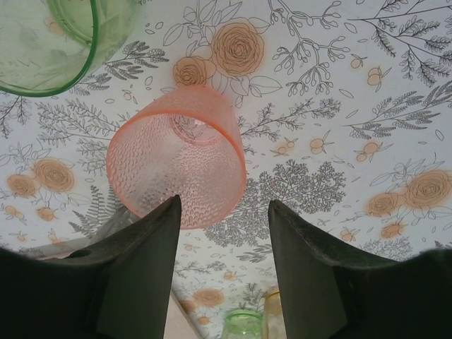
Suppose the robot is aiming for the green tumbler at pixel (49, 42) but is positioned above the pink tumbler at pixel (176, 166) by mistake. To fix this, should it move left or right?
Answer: left
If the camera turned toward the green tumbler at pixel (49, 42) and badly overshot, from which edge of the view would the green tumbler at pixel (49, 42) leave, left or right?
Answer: right
